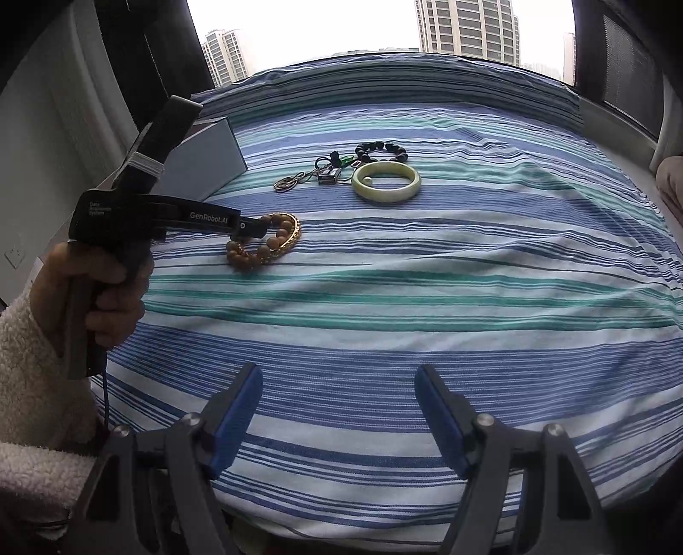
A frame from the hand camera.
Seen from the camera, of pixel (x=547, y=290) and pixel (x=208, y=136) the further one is pixel (x=208, y=136).
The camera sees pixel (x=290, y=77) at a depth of 50 cm.
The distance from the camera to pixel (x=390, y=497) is 11 cm.
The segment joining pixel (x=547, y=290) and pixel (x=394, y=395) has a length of 15 cm.
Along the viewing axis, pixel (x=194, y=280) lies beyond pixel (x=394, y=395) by 9 cm.
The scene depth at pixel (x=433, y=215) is 23 cm.
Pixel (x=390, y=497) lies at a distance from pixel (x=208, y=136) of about 44 cm.
